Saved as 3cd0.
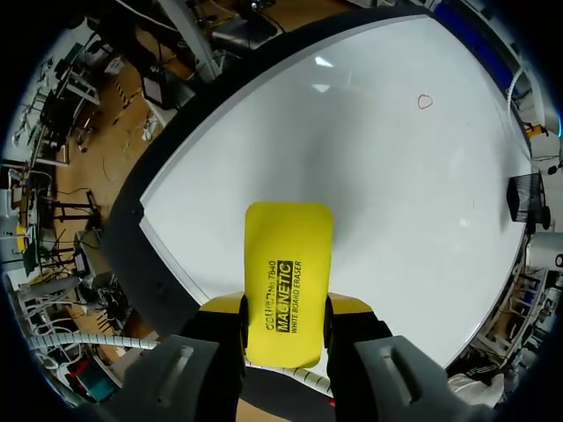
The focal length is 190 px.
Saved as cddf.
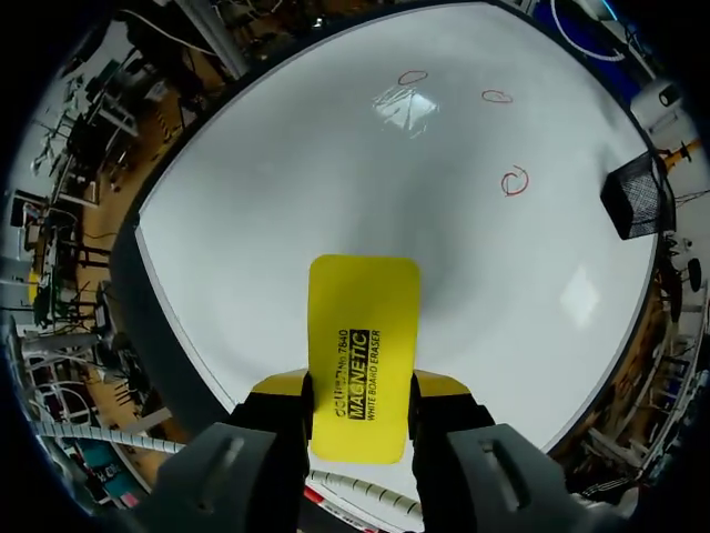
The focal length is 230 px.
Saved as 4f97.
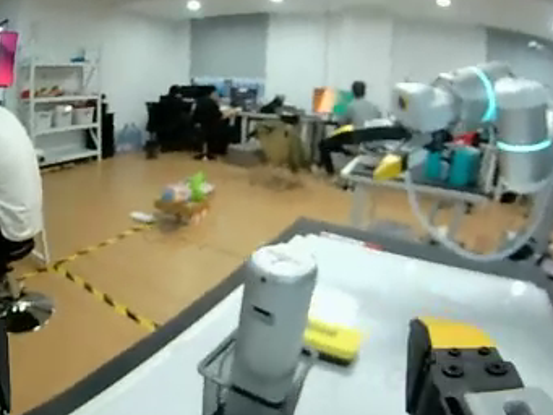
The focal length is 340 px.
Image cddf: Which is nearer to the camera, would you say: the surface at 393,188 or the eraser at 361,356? The eraser at 361,356
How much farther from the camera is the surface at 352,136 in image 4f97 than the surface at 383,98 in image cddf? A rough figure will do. 38 cm
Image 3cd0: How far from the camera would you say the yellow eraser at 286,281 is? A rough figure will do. About 9 cm
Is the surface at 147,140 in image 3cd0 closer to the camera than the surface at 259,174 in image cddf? No
